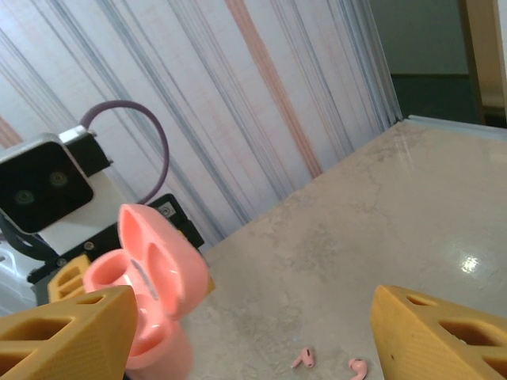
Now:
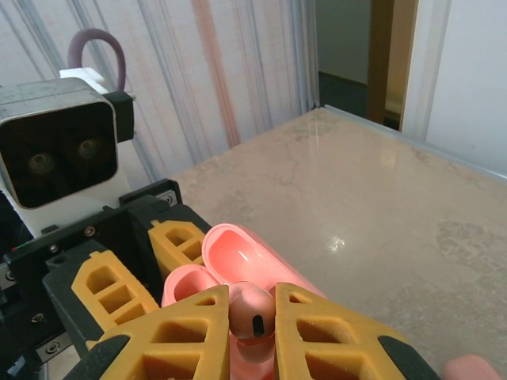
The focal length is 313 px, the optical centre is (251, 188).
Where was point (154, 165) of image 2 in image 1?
[243, 208]
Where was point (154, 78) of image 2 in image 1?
[230, 130]
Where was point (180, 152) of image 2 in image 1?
[264, 191]
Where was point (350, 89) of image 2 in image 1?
[452, 85]
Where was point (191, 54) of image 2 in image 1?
[259, 101]
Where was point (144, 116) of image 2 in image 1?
[227, 165]
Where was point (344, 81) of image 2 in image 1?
[444, 77]
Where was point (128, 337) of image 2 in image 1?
on the gripper
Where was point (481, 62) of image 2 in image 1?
out of view
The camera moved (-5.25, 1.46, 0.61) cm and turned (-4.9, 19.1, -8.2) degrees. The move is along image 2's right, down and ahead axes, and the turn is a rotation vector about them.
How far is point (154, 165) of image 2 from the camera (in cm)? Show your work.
Same point in image 1: (243, 208)
Lens distortion: small
Corrected for the turn = (243, 208) rotated by (4.9, -19.1, 8.2) degrees = (133, 172)
Shift in x = 133 − 154 = -21 px
Pixels from centre = 133 − 251 = -118 px
Depth = (focal length × move right − pixels from centre × move ahead) / shift = (313 × (-5.25) − (-118) × 0.61) / (-21) = (-1643.25 − (-71.98)) / (-21) = -1571.27 / (-21) = 74.8 cm
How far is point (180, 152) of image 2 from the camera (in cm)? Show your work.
Same point in image 1: (264, 191)
Lens distortion: small
Corrected for the turn = (264, 191) rotated by (4.9, -19.1, 8.2) degrees = (159, 158)
Shift in x = 159 − 180 = -21 px
Pixels from centre = 159 − 251 = -92 px
Depth = (focal length × move right − pixels from centre × move ahead) / shift = (313 × (-5.25) − (-92) × 0.61) / (-21) = (-1643.25 − (-56.12)) / (-21) = -1587.13 / (-21) = 75.6 cm
